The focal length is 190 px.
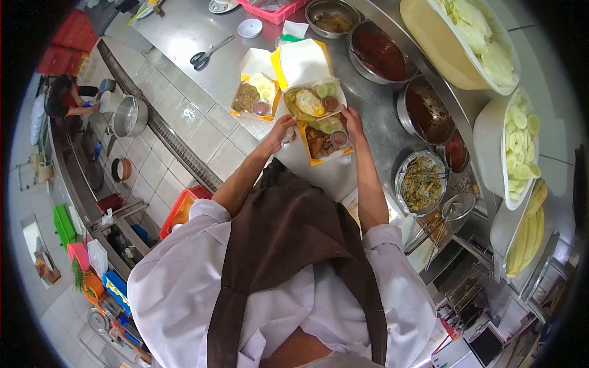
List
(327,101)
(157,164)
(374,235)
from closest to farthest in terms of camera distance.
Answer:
(374,235)
(327,101)
(157,164)

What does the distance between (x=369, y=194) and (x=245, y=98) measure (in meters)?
0.512

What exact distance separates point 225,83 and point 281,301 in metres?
0.730

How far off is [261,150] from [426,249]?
0.877 metres

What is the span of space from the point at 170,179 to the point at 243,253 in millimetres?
1729

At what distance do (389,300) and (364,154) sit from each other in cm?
40.3

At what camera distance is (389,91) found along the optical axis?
0.604 m

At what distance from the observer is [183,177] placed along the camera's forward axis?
1510 mm

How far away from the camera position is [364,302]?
188 millimetres

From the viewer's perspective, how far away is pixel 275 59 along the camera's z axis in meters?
0.467

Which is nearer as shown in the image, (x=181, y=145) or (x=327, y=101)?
(x=327, y=101)

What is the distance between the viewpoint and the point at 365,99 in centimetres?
61.8

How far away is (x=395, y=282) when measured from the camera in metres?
0.209

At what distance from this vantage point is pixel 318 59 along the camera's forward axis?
1.554 feet

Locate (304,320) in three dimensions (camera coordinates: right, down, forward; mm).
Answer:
(5, 126, 154)

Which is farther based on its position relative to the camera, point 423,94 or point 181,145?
point 181,145

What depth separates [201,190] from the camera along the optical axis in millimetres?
1517

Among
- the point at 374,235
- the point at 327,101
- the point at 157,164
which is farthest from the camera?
the point at 157,164

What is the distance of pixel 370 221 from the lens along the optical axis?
45.0 centimetres

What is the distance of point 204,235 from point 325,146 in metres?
0.502

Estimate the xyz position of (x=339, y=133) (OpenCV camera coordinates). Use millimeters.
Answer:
(138, -196, 616)

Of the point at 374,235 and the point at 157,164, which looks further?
the point at 157,164

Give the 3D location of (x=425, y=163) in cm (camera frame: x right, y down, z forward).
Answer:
(50.0, -10.9, 61.9)
